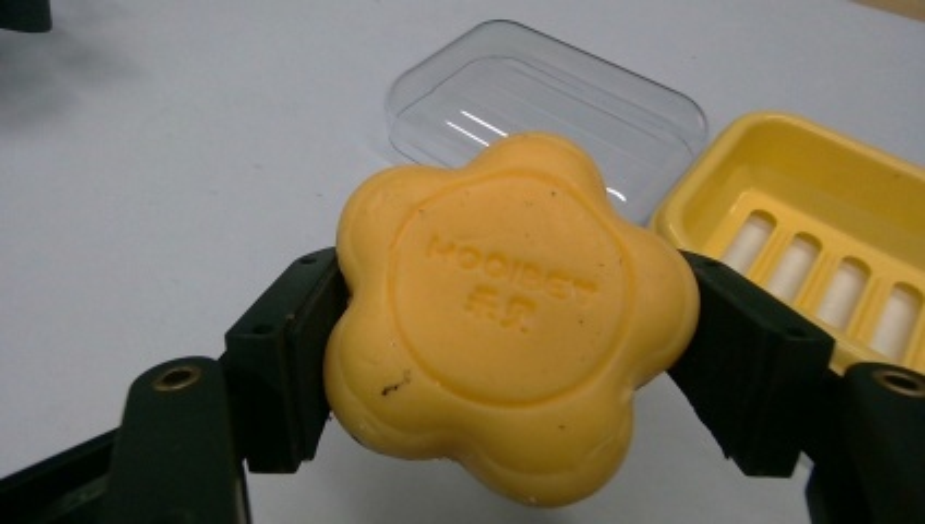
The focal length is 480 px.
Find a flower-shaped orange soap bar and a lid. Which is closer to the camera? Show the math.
Flower-shaped orange soap bar: at (522, 313), depth ≈ 6.4 cm
Lid: at (509, 81), depth ≈ 25.2 cm
Compare the depths: 6.4 < 25.2
Closer to the camera: flower-shaped orange soap bar
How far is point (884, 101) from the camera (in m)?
0.240
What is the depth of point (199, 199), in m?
0.208
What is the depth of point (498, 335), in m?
0.064
